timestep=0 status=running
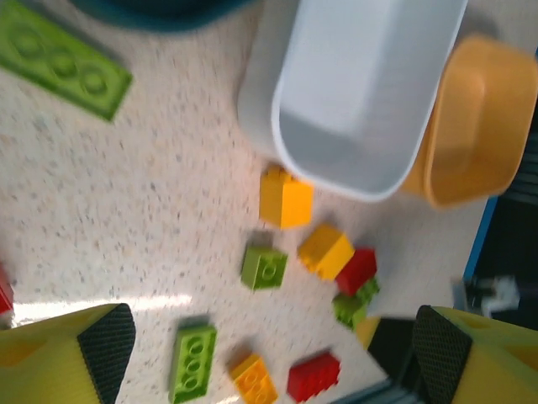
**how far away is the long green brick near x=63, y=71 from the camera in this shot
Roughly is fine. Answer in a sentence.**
I'd estimate 17 centimeters.

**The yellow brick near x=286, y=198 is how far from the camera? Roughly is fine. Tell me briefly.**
Looks like 26 centimeters.

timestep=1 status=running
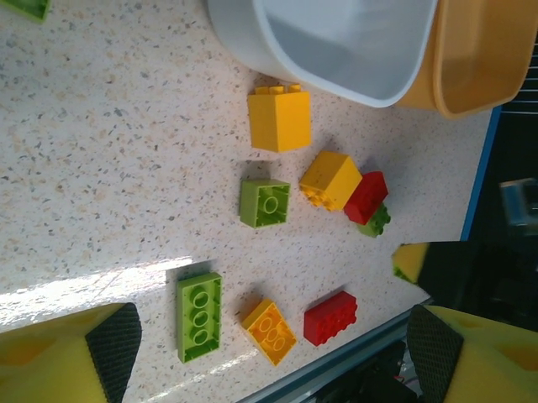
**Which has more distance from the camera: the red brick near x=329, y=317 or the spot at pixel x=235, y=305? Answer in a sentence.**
The more distant is the red brick near x=329, y=317.

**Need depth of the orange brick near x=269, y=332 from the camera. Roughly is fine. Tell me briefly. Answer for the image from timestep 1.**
Looks like 28 centimeters.

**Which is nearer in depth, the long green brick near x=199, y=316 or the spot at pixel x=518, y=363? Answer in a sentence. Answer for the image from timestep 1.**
That's the spot at pixel x=518, y=363.

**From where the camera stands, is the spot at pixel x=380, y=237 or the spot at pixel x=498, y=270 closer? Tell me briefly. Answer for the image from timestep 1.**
Should be the spot at pixel x=498, y=270.

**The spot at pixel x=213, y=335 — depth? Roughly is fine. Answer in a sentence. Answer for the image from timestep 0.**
The camera is 27 centimeters from the spot at pixel x=213, y=335.

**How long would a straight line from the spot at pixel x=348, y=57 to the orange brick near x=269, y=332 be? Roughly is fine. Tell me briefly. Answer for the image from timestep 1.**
Straight line: 24 centimeters.

